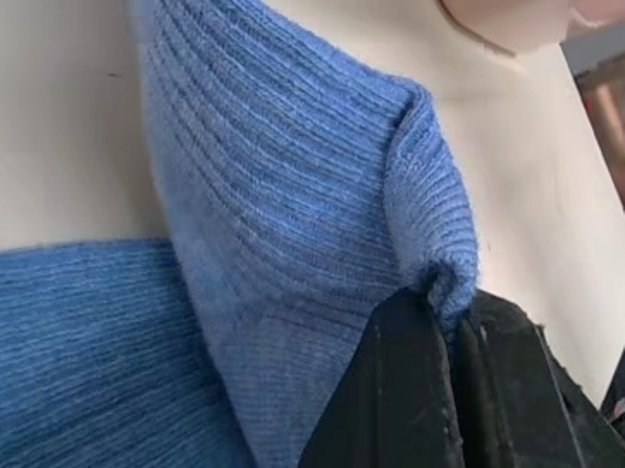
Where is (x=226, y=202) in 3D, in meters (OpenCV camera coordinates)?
(-0.012, -0.005, 0.101)

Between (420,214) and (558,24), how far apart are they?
0.349 metres

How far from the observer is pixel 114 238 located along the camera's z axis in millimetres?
118

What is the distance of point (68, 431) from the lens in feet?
0.319

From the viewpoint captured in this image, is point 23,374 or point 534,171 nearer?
point 23,374

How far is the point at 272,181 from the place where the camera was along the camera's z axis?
3.76 inches

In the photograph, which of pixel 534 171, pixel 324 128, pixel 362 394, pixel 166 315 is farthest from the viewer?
pixel 534 171

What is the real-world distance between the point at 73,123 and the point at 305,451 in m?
0.079

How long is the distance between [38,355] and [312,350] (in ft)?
0.125

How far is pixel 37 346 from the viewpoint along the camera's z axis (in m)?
0.098

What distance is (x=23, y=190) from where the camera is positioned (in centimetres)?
11.2

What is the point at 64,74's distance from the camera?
0.410 ft

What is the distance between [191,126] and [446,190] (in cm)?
3.8

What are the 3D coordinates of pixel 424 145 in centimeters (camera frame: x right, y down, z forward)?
(1.5, -1.2, 9.2)

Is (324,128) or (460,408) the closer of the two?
(460,408)

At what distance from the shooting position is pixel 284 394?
108 mm

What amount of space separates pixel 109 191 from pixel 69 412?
0.040m

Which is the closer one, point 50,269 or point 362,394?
point 362,394

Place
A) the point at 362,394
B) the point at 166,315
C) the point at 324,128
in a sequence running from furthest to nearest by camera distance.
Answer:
the point at 166,315
the point at 324,128
the point at 362,394

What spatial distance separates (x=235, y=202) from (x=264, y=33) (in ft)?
0.079

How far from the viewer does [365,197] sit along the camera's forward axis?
0.308 ft

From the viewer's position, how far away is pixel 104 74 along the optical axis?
0.435 feet

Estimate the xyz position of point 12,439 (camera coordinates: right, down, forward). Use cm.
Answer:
(-3.8, 2.6, 9.1)
